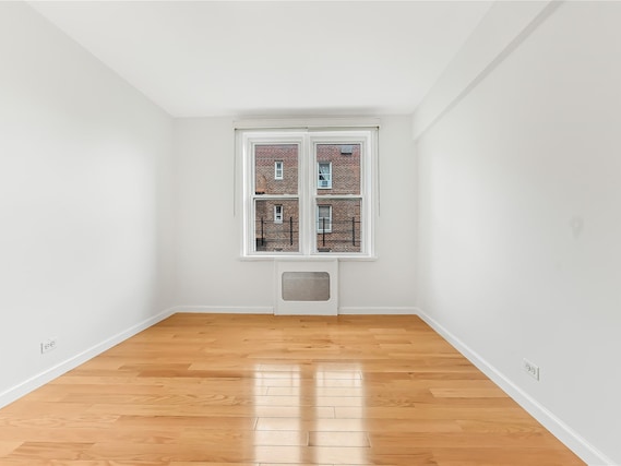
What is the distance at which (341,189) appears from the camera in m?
4.81

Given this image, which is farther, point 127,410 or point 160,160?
point 160,160

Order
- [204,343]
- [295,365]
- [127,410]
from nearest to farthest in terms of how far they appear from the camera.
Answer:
1. [127,410]
2. [295,365]
3. [204,343]

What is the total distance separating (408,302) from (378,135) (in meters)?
2.13

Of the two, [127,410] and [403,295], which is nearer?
[127,410]

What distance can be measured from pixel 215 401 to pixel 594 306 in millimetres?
2051

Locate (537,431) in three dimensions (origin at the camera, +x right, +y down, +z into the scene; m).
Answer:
(1.16, 1.02, 1.88)

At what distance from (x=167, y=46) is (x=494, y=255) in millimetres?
2949

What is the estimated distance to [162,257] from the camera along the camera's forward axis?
14.3 ft

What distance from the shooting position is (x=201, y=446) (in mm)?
1759

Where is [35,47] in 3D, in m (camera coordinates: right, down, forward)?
(-1.85, -1.25, 2.46)

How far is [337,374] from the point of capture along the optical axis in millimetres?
2641

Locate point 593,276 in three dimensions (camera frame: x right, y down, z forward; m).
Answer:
(1.25, 0.19, 1.62)

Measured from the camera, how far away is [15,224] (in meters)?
2.28

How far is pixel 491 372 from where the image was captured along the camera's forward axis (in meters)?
2.55

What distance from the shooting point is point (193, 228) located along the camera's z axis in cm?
469

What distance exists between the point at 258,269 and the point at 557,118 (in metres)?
3.56

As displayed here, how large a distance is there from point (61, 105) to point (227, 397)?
2400 mm

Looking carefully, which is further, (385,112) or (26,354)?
(385,112)

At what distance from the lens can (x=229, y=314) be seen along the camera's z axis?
4.60 metres

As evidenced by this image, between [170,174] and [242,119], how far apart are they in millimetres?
1134

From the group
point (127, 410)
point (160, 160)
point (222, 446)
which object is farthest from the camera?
point (160, 160)

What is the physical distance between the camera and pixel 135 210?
12.4 ft
